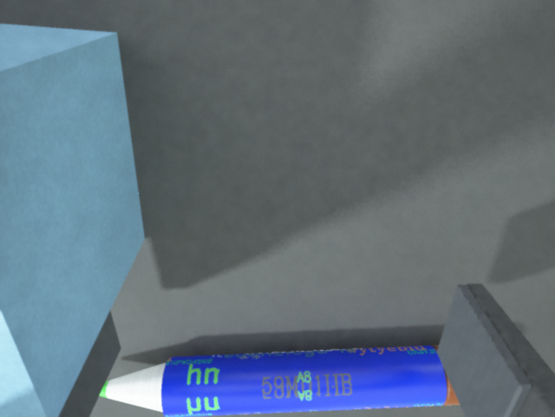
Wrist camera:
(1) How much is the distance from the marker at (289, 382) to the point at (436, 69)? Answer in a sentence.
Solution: I'd say 9.5 centimeters.
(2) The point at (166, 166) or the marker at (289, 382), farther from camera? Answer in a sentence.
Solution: The marker at (289, 382) is further.
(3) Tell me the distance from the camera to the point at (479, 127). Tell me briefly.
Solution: About 8.8 centimeters.
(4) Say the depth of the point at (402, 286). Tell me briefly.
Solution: Estimated at 11.3 centimeters.
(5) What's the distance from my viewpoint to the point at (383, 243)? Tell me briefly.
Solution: 10.5 centimeters, roughly.
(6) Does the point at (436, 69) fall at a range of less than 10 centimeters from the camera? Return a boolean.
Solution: True
